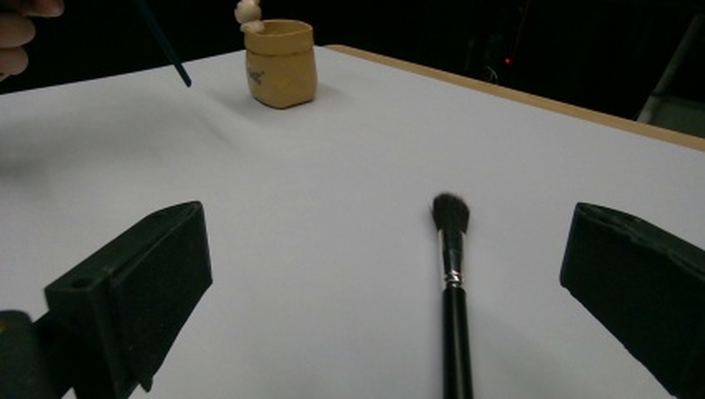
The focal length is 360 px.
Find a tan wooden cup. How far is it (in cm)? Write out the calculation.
Position in the image: (280, 62)
Edges: (246, 66), (312, 61)
Apparent size = sqrt((312 - 246)**2 + (66 - 61)**2) = 66 px
Actual size ~ 7.1 cm
Distance = focal length * actual size / apparent size = 360 * 7.1 / 66 = 38.7 cm
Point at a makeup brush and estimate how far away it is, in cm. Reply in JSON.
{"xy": [451, 211], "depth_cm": 22.0}
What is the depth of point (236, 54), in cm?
58.4
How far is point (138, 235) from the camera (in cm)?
7.2
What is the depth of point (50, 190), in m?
0.268
